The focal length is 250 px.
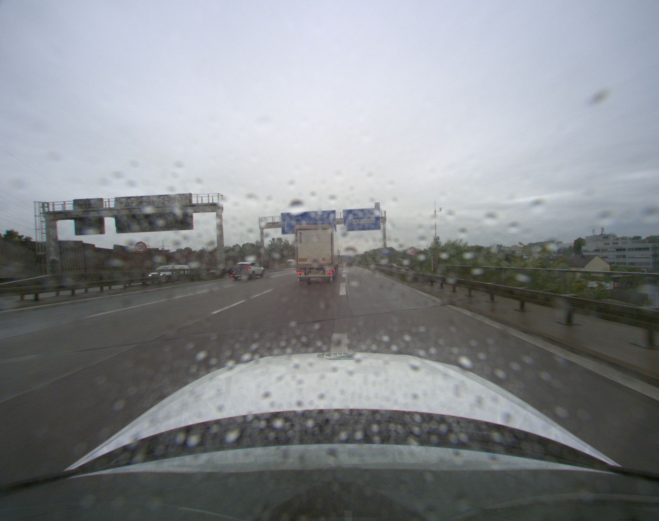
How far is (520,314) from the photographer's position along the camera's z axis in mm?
6136

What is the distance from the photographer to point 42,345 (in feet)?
15.3

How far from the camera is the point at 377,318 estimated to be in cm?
637

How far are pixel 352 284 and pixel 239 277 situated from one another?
10.1 metres

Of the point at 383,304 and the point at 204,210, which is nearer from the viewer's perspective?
the point at 383,304

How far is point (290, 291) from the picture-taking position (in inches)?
494

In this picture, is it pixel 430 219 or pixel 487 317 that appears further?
pixel 430 219

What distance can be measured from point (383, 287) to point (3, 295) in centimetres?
1533

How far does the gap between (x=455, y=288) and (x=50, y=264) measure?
40610mm

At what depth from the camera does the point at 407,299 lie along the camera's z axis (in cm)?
913

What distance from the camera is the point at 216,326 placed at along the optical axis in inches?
233

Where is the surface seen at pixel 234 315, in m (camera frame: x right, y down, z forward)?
(-2.85, 1.59, 7.01)

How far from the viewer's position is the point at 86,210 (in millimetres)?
27276

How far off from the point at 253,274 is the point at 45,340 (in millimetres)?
17804

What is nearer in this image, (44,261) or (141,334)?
(141,334)

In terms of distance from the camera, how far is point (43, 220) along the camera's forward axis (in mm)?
27133

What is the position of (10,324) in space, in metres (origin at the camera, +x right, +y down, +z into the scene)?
(-8.35, 1.67, 6.35)

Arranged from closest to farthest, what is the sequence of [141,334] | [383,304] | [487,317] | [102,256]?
[141,334] < [487,317] < [383,304] < [102,256]

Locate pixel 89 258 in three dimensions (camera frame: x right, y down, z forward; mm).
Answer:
(-32611, -38, 32870)

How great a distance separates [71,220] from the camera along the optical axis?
27.8 meters

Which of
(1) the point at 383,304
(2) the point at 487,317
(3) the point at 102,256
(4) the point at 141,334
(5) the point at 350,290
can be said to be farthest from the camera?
(3) the point at 102,256

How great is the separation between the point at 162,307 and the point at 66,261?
3413 cm

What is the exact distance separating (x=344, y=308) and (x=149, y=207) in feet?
95.4
